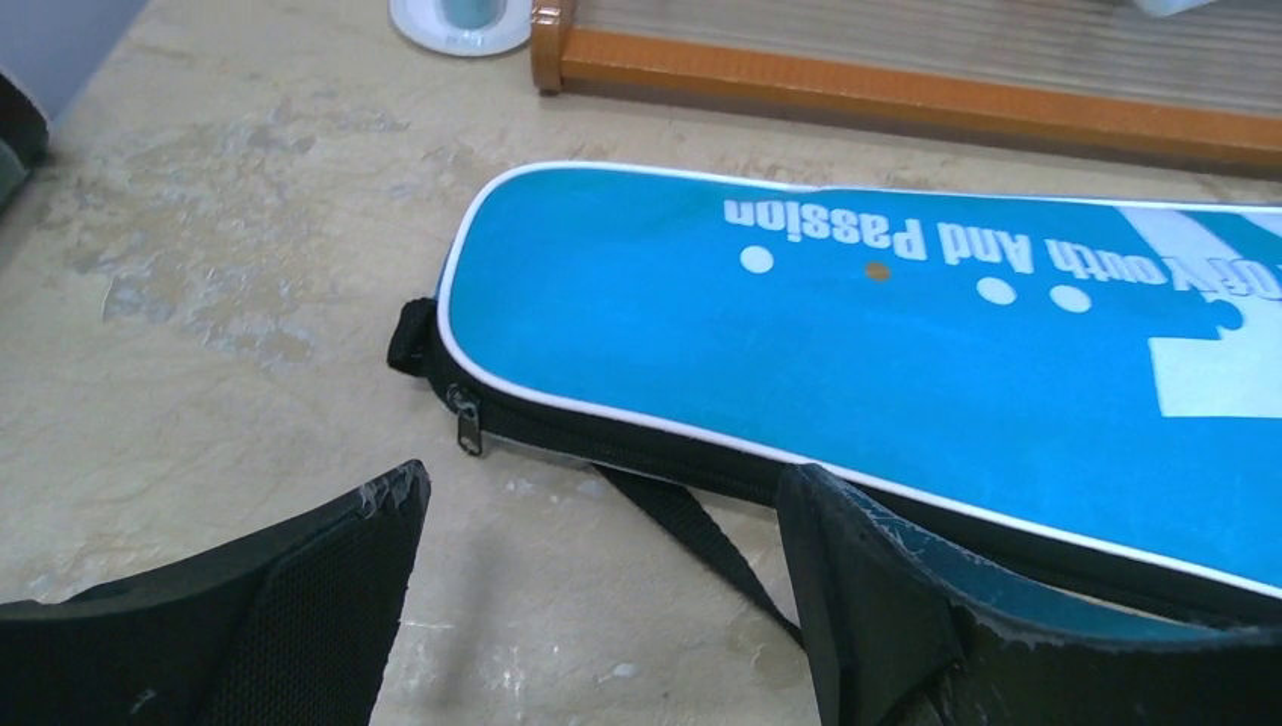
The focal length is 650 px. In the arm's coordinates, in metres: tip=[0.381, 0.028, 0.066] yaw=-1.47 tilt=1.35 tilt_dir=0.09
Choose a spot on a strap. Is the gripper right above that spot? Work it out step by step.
Strap: at (665, 499)
Going straight down, the gripper lands at: (611, 540)
Offset right in the image ~ 0.016 m
Offset up in the image ~ 0.012 m
Image right, in the arm's axes = (cos(yaw), sin(yaw)) = (cos(-1.47), sin(-1.47)) = (0.101, -0.995)
Image up, in the arm's axes = (-sin(yaw), cos(yaw)) = (0.995, 0.101)
Move = offset right * image right + offset up * image up = 0.016 * (0.101, -0.995) + 0.012 * (0.995, 0.101) = (0.014, -0.015) m
Goal = tip + move = (0.381, 0.028) + (0.014, -0.015) = (0.395, 0.013) m
Length of the move = sqrt(0.014**2 + (-0.015)**2) = 0.021 m
Lined up (within 0.02 m)? 0.021 >= 0.02, so no
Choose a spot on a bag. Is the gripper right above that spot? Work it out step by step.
Bag: at (696, 328)
Going straight down, the gripper lands at: (611, 540)
Offset right in the image ~ 0.023 m
Offset up in the image ~ 0.056 m
Image right, in the arm's axes = (cos(yaw), sin(yaw)) = (cos(-1.47), sin(-1.47)) = (0.101, -0.995)
Image up, in the arm's axes = (-sin(yaw), cos(yaw)) = (0.995, 0.101)
Move = offset right * image right + offset up * image up = 0.023 * (0.101, -0.995) + 0.056 * (0.995, 0.101) = (0.058, -0.017) m
Goal = tip + move = (0.381, 0.028) + (0.058, -0.017) = (0.439, 0.011) m
Length of the move = sqrt(0.058**2 + (-0.017)**2) = 0.060 m
Lined up (within 0.02 m)? 0.060 >= 0.02, so no
